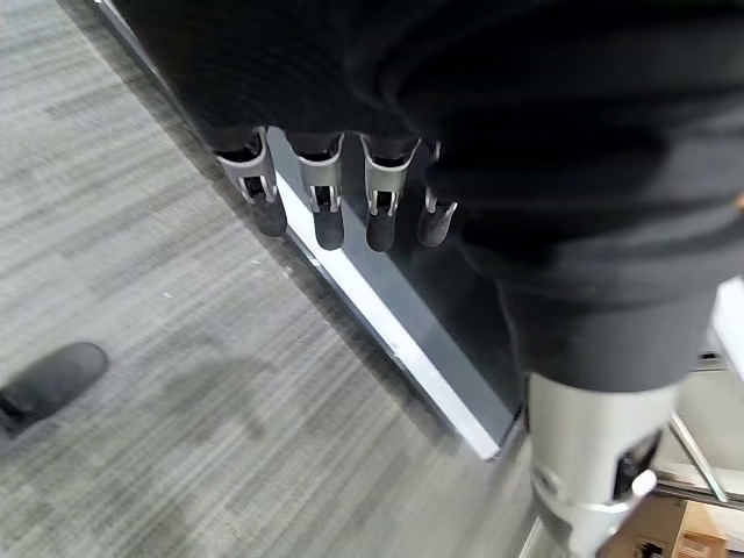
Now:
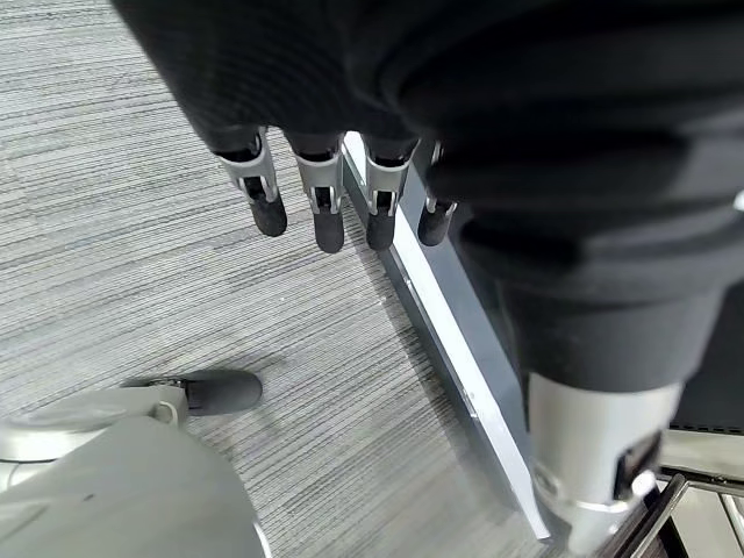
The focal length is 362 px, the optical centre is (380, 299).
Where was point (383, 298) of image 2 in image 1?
[287, 269]
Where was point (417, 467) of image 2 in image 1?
[362, 428]
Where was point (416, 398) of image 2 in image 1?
[347, 361]
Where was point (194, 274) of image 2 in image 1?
[45, 293]
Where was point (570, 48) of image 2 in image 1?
on the gripper
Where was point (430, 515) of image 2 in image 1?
[385, 468]
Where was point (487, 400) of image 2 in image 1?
[410, 347]
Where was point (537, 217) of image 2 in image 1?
on the gripper
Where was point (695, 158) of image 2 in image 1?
on the gripper
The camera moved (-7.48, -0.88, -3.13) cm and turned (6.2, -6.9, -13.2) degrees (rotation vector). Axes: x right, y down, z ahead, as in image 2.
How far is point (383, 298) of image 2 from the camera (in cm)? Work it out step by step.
Same point in image 1: (287, 269)
Lens distortion: small
With the camera's turn undone = (287, 269) rotated by (-6.2, 6.9, 13.2) degrees = (337, 293)
Disparity in x = 337 − 383 = -46 px
Pixels from centre = 337 − 380 = -43 px
Depth = (focal length × move right − pixels from centre × move ahead) / disparity = (362 × (-7.48) − (-43) × (-3.13)) / (-46) = (-2707.76 − 134.59) / (-46) = -2842.35 / (-46) = 61.8 cm
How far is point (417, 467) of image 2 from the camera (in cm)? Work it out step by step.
Same point in image 1: (362, 428)
Lens distortion: small
With the camera's turn undone = (362, 428) rotated by (-6.2, 6.9, 13.2) degrees = (371, 470)
Disparity in x = 371 − 417 = -46 px
Pixels from centre = 371 − 380 = -9 px
Depth = (focal length × move right − pixels from centre × move ahead) / disparity = (362 × (-7.48) − (-9) × (-3.13)) / (-46) = (-2707.76 − 28.17) / (-46) = -2735.93 / (-46) = 59.5 cm
